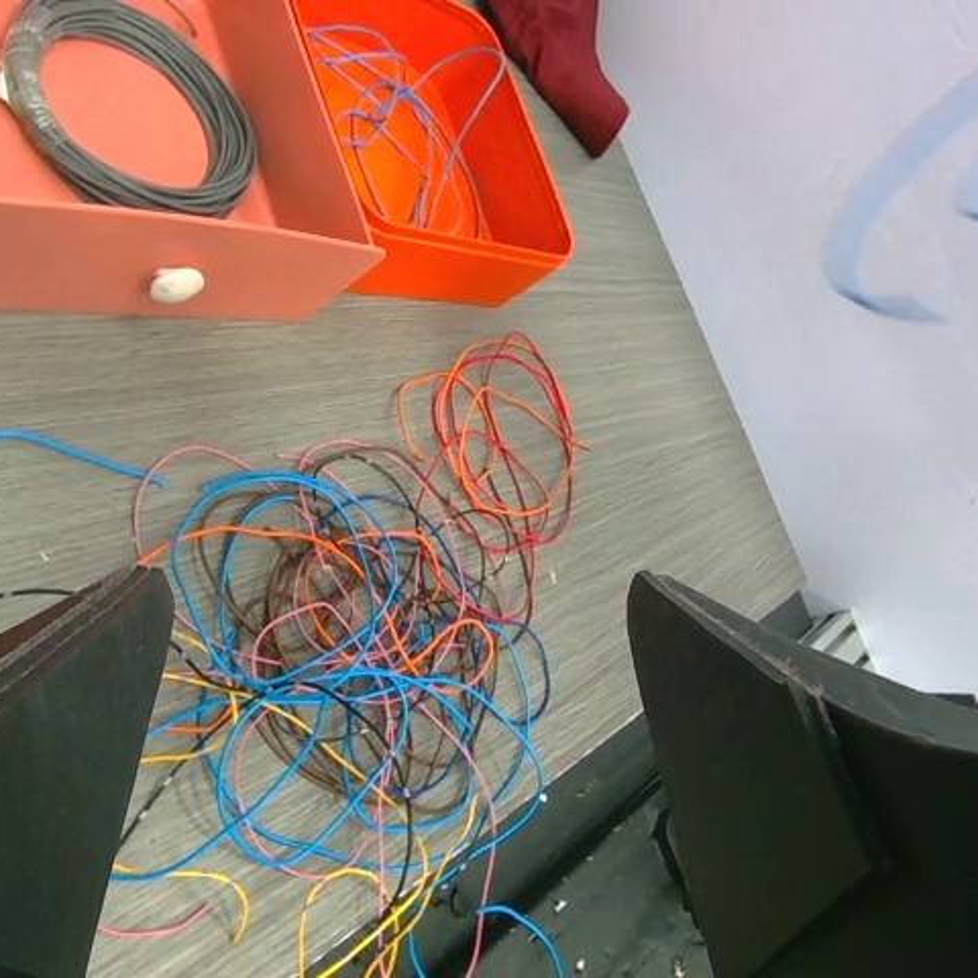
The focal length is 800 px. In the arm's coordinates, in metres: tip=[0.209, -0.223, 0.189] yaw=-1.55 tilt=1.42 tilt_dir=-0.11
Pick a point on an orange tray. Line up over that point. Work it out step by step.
Orange tray: at (451, 263)
Where the gripper would land: (64, 739)
Gap right in the image ≈ 0.138 m
Gap up in the image ≈ 0.260 m
Image right, in the arm's axes = (cos(yaw), sin(yaw)) = (cos(-1.55), sin(-1.55)) = (0.021, -1.000)
Image up, in the arm's axes = (-sin(yaw), cos(yaw)) = (1.000, 0.021)
Move = gap right × image right + gap up × image up = 0.138 × (0.021, -1.000) + 0.260 × (1.000, 0.021) = (0.263, -0.133) m
New position = tip + move = (0.209, -0.223) + (0.263, -0.133) = (0.472, -0.356) m
Distance to move = √(0.263² + (-0.133)²) = 0.295 m
Lined up already (within 0.02 m)? 0.295 ≥ 0.02, so no
